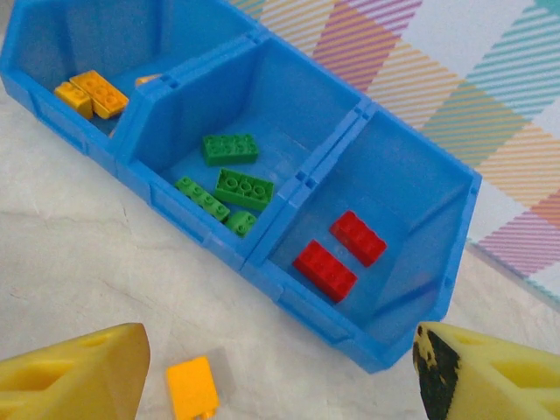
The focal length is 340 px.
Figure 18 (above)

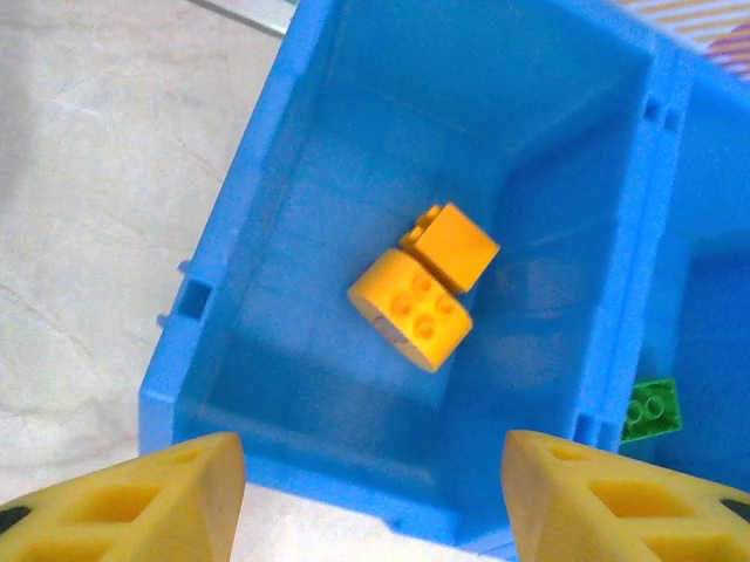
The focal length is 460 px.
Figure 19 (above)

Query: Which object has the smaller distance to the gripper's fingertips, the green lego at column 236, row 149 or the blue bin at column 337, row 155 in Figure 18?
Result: the blue bin
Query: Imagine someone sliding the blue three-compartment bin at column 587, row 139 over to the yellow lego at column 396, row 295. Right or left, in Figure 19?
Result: left
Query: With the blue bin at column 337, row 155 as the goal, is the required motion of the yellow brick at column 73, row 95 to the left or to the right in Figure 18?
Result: right
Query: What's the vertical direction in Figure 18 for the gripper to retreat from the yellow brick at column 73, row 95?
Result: down
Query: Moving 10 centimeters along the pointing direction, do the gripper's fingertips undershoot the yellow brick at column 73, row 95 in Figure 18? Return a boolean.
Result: true
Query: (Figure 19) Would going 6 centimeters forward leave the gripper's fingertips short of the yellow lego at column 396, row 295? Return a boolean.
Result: true
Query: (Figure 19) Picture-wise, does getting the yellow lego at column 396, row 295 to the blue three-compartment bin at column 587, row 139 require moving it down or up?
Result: up
